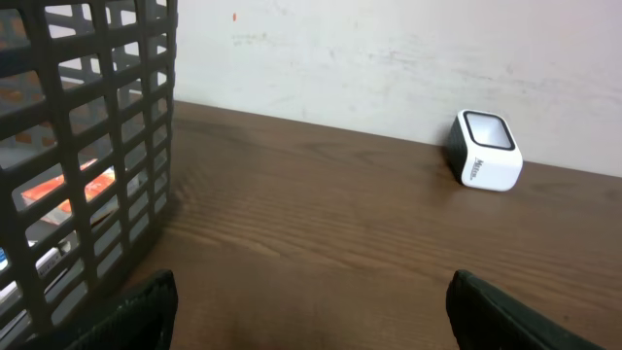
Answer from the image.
Relative to my fingers, the grey basket at (87, 49) is on my left.
Along where the gripper points, the separation between its tips and the grey basket at (87, 49) is nine centimetres.
